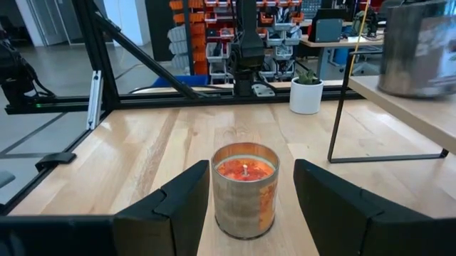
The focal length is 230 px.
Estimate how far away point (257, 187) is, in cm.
22.7
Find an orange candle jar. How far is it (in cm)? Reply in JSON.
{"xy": [244, 188], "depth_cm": 22.6}
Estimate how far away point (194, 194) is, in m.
0.077
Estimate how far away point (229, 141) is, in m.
0.457
